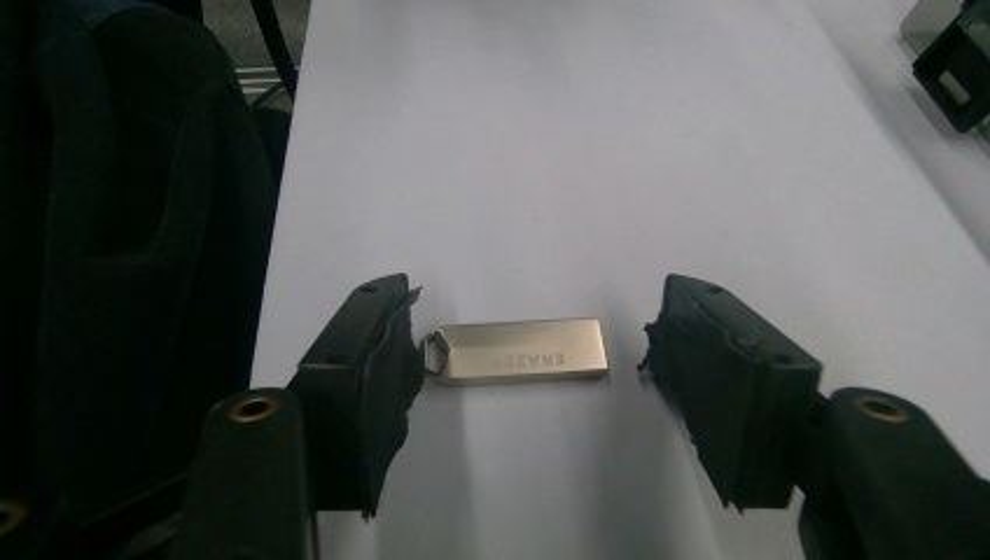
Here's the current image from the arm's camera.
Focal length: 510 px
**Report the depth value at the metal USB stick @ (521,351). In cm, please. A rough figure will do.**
11

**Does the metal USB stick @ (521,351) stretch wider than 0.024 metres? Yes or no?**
no

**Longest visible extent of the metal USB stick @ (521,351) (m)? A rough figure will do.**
0.04

